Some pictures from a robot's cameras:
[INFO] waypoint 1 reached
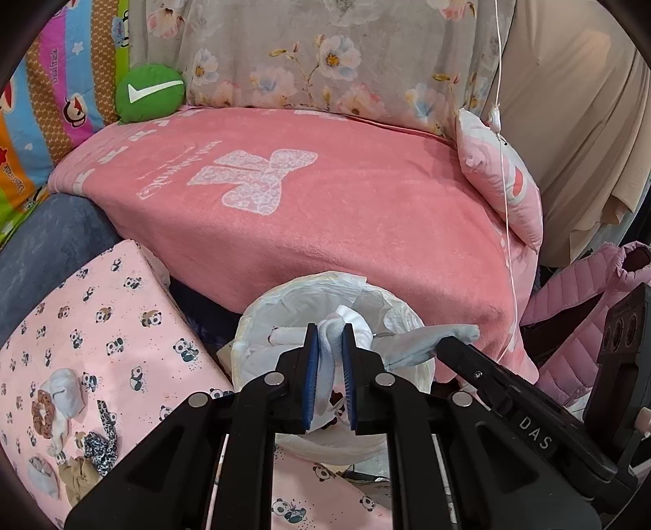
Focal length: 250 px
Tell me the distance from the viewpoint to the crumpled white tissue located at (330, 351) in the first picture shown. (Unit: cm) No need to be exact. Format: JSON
{"estimate_cm": 13}

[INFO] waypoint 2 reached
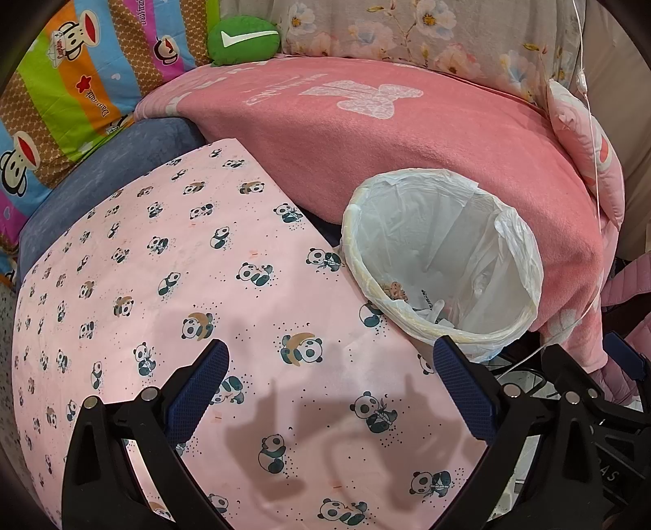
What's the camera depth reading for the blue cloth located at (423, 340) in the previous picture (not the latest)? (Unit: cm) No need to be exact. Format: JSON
{"estimate_cm": 17}

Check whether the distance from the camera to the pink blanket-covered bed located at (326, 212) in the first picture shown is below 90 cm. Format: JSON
{"estimate": true}

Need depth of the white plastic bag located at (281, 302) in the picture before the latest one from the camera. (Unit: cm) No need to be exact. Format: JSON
{"estimate_cm": 34}

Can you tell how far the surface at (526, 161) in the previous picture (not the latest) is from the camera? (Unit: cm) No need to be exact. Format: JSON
{"estimate_cm": 66}

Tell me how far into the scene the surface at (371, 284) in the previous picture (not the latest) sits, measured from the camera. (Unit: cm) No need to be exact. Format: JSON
{"estimate_cm": 37}

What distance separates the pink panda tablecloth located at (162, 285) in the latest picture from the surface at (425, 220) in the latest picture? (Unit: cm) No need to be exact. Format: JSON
{"estimate_cm": 38}

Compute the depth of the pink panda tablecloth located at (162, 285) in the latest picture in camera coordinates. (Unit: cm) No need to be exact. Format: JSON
{"estimate_cm": 23}

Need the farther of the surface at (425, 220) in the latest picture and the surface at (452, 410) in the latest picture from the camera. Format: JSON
{"estimate": "surface at (425, 220) in the latest picture"}

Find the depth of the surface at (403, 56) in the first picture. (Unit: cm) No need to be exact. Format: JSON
{"estimate_cm": 57}

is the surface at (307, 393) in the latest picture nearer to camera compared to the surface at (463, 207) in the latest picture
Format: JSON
{"estimate": true}

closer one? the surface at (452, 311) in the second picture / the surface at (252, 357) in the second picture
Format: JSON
{"estimate": "surface at (252, 357) in the second picture"}

